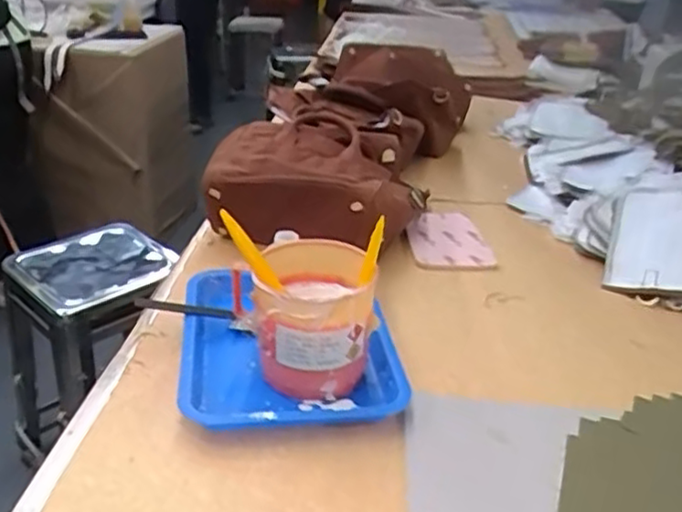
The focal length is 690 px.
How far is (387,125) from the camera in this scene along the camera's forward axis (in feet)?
3.769

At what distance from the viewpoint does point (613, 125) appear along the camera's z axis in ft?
4.369

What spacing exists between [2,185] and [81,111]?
0.322 metres

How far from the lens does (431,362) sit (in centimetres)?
87.6

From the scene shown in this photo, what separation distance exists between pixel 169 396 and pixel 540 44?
1508 millimetres

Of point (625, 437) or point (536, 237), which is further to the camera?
point (536, 237)

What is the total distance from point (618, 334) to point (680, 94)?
0.433 metres

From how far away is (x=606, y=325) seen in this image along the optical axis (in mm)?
854

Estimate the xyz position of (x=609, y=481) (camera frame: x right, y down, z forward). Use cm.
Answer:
(27.1, 22.8, 69.4)

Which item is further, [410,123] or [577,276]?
[410,123]

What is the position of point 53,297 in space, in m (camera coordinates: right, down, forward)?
(-0.517, 0.075, 1.234)

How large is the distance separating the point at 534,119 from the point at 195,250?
0.805m

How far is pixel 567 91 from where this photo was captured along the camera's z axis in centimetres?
157.8

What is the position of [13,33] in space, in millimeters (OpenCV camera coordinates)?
(-829, -563, 1736)

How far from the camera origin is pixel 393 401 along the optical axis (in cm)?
65.6

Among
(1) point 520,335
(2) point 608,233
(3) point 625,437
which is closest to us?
(3) point 625,437

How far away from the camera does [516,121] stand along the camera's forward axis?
144.9cm

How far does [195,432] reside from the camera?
645 mm

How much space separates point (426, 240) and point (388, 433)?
1.377 feet

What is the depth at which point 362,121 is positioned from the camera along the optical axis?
1.208 m

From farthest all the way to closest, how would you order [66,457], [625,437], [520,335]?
[520,335], [625,437], [66,457]

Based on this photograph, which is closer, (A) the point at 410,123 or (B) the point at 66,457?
(B) the point at 66,457

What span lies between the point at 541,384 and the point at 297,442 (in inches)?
12.52
